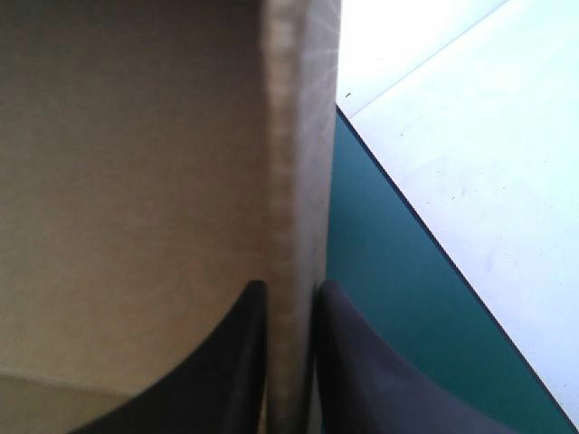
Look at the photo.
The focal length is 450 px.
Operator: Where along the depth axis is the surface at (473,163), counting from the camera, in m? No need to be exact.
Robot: 0.30
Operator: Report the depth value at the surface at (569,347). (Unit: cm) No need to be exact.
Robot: 30
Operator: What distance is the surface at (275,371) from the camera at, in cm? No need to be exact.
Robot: 10
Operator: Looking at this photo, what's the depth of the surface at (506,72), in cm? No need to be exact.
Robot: 30
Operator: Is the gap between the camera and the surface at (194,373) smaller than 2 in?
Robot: no
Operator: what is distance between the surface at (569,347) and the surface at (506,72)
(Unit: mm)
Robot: 189
